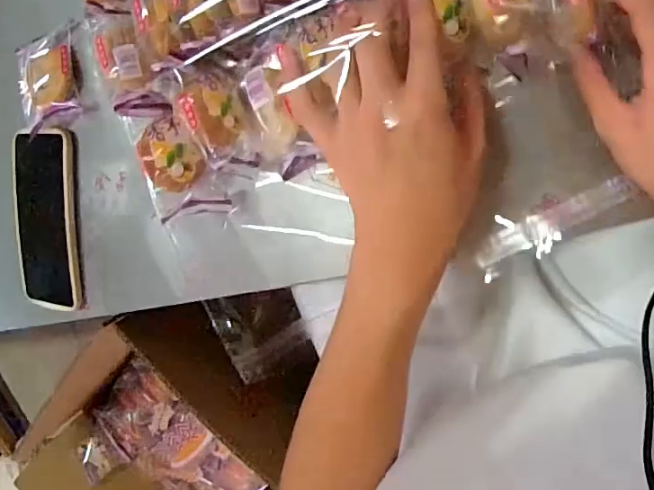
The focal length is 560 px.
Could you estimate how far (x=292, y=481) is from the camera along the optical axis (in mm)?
370

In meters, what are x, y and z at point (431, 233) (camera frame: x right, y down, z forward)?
(0.058, -0.007, 0.305)

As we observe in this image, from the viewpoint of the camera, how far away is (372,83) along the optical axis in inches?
11.85

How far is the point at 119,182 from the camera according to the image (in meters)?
0.478

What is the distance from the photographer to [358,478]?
348 mm

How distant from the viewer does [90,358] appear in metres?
0.751

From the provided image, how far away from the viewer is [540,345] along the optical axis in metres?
0.422

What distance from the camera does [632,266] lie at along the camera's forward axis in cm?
40.9

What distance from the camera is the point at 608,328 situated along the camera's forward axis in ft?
1.316

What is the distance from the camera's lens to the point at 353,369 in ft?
1.098
